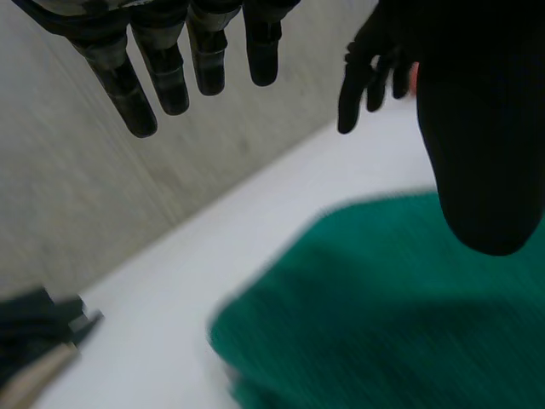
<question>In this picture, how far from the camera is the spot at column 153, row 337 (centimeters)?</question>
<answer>Estimated at 32.7 cm.</answer>
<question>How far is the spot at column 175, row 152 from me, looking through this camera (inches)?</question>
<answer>I'd estimate 26.3 in.</answer>
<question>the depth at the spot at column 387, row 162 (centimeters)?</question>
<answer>The depth is 42.5 cm.</answer>
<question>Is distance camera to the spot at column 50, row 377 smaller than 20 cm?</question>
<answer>No.</answer>
